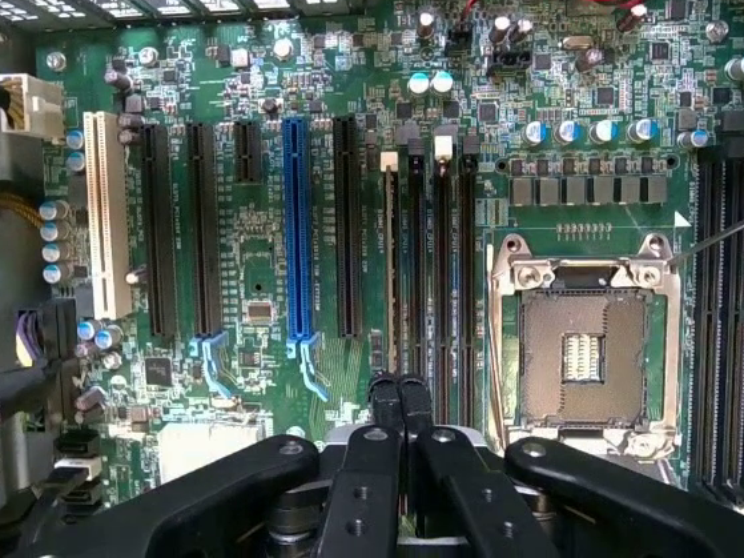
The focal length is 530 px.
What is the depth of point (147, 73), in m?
0.223
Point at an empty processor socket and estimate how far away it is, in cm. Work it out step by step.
Location: (583, 353)
Edges: (586, 290), (586, 424)
Size in pixels = 424 − 290 = 134 px
True size ≈ 5.6 cm
Distance from the camera = focal length × true size / size in pixels = 530 × 5.6 / 134 = 22.1 cm
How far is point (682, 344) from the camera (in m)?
0.211
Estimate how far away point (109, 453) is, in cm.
23.8
